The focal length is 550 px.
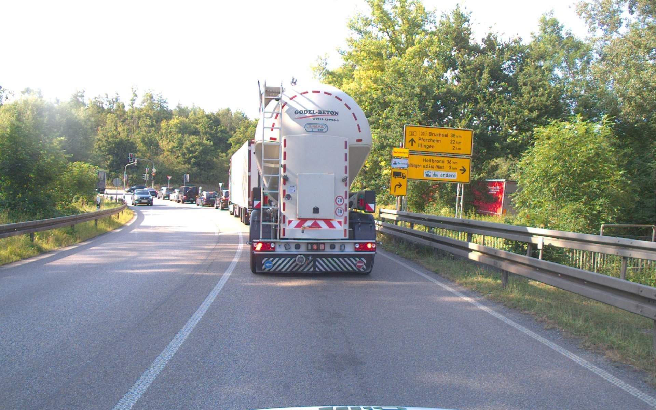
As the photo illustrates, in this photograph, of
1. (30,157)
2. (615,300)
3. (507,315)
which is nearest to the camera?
(615,300)

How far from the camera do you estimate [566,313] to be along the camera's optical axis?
7274 mm

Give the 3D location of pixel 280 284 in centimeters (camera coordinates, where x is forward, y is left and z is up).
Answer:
(976, 94, -140)

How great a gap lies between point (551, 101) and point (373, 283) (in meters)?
20.9

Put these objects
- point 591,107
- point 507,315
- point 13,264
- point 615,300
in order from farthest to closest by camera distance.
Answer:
point 591,107 → point 13,264 → point 507,315 → point 615,300

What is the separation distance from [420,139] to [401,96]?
289 inches

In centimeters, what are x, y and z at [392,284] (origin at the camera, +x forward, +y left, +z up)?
(1019, -109, -145)

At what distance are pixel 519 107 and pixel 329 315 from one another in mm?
23451

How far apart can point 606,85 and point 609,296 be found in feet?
122

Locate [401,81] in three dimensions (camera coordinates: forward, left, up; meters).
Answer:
(28.26, -3.49, 5.87)

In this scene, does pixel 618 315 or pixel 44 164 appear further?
pixel 44 164

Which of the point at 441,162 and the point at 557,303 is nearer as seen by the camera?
the point at 557,303

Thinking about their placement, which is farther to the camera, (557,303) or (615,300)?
(557,303)

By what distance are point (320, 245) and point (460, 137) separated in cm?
1252

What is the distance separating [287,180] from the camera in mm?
10865

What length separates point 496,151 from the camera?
26.8 metres

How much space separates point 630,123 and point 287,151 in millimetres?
30327

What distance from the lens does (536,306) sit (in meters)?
7.87

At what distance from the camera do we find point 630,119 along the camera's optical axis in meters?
32.3

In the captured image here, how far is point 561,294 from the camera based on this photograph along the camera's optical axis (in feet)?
31.4

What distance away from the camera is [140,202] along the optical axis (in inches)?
2219

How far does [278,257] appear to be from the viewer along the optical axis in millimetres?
10667

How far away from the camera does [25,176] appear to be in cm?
2064
